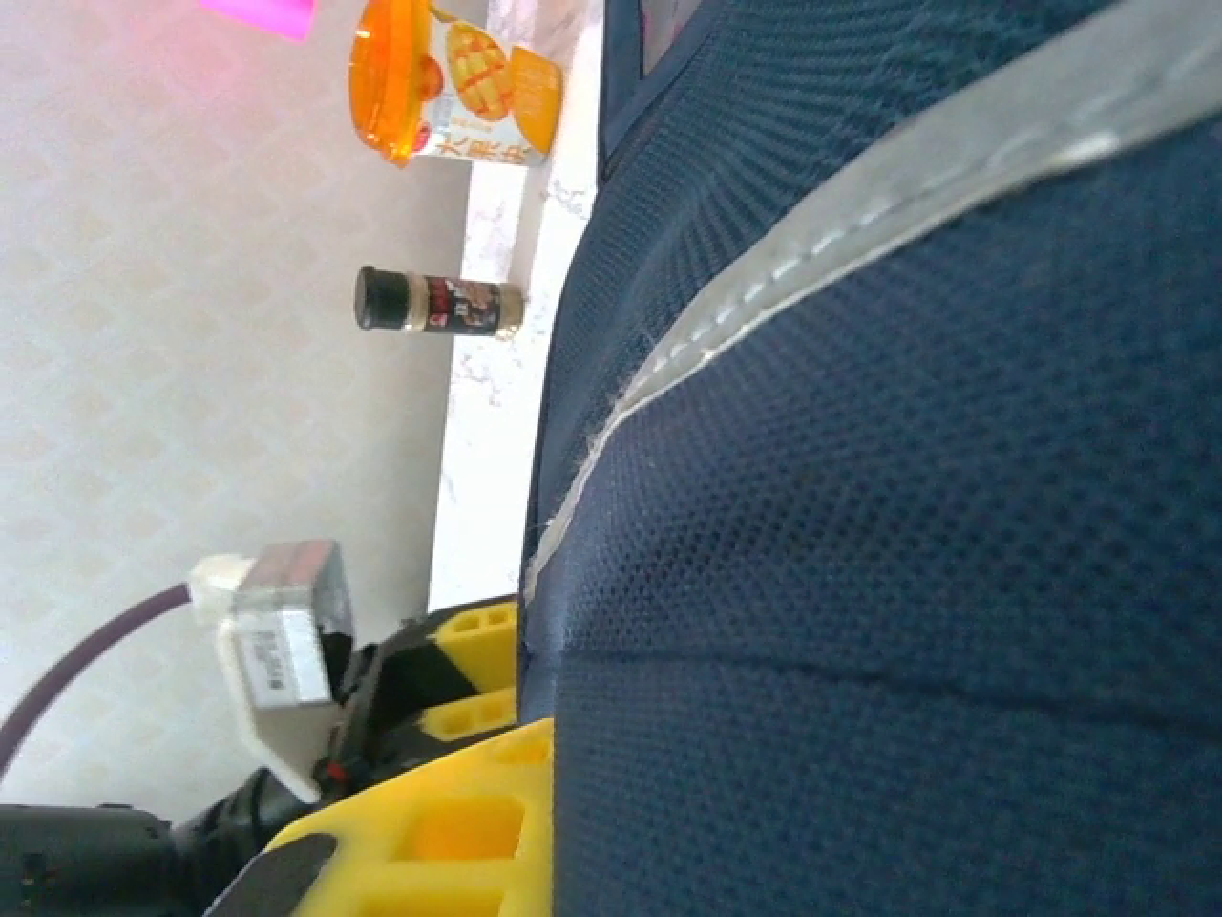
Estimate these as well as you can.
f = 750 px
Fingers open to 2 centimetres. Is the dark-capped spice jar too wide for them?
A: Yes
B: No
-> A
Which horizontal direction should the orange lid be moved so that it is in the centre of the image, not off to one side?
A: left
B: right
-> B
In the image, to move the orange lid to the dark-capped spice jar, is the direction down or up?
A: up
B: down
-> B
